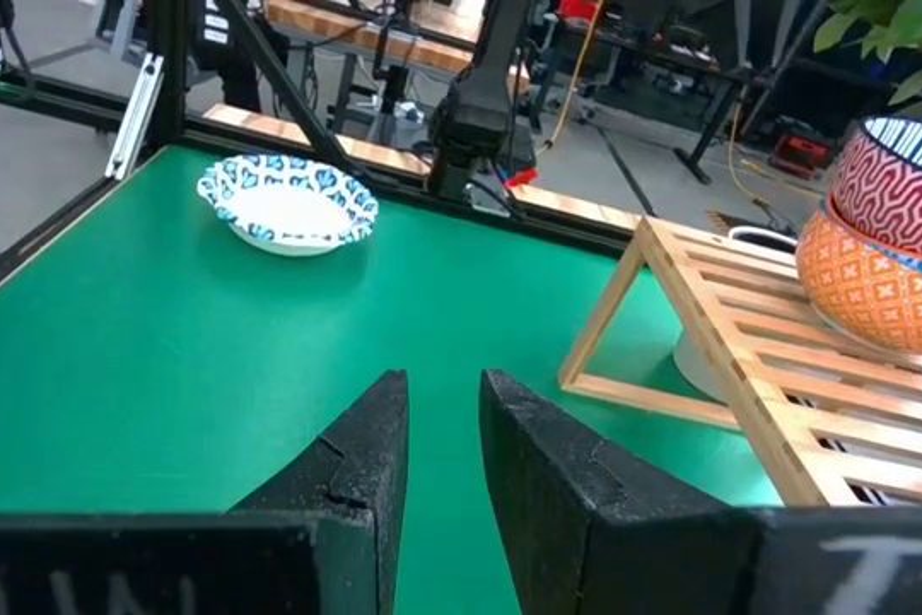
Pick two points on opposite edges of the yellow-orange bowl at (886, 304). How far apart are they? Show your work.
Actual size ≈ 4.9 cm
Edge pixels: (852, 335), (896, 260)
Size in pixels = √((896 − 852)² + (335 − 260)²) = 87 px
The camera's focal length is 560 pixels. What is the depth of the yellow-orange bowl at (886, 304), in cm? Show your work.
Distance = focal length × actual size / size in pixels = 560 × 4.9 / 87 = 31.5 cm
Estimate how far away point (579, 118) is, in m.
4.53
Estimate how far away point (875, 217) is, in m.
0.29
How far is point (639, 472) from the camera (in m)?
0.07
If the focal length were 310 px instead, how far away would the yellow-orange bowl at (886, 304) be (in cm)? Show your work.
Distance = focal length × actual size / size in pixels = 310 × 4.9 / 87 = 17.5 cm
